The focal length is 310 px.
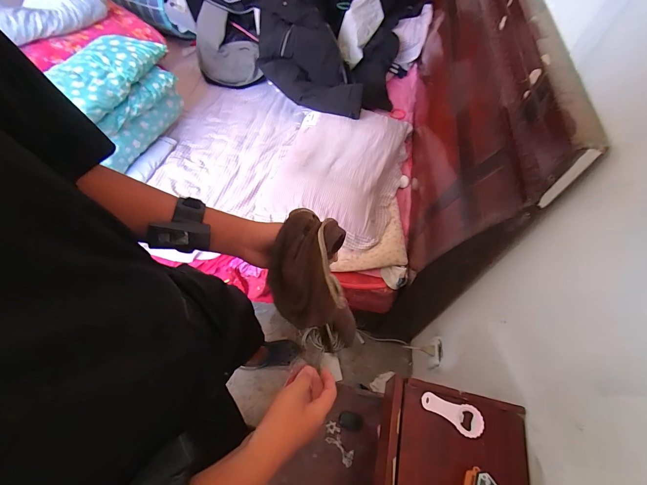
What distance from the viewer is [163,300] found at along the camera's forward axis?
18.39 inches

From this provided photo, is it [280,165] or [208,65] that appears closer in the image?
[280,165]

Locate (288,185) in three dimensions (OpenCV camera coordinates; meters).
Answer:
(-0.121, -0.195, 1.062)

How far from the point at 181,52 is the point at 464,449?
1.954 metres

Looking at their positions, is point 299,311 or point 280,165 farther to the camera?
point 280,165

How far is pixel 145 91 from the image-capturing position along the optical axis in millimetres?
1063

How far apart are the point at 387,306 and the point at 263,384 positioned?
0.585 metres

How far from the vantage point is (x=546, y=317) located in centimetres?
55.4

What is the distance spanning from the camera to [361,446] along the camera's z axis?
28.73 inches

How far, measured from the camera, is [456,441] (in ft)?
1.655

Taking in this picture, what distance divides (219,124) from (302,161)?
470 millimetres

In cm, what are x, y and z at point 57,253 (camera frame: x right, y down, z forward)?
(-35.7, 1.4, 41.9)

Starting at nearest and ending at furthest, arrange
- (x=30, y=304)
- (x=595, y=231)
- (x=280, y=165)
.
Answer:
(x=30, y=304), (x=595, y=231), (x=280, y=165)

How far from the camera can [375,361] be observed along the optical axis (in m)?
1.258

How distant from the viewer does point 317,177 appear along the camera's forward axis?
1037 mm

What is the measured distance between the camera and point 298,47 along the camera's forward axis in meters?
1.301

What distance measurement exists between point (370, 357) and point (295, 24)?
1.380 meters

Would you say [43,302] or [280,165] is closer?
[43,302]

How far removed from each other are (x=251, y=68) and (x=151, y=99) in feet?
1.725

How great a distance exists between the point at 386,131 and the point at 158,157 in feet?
2.787

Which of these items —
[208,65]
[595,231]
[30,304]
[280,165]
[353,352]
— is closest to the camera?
[30,304]

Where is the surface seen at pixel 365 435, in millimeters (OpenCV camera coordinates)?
(99, 458, 740)

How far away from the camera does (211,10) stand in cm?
138.7
